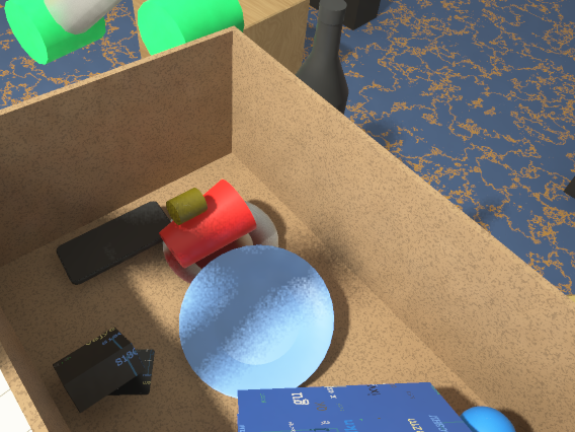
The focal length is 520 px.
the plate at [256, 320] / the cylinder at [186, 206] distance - 16.2 cm.
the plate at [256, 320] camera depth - 63.3 cm.
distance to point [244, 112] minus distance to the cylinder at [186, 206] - 12.9 cm.
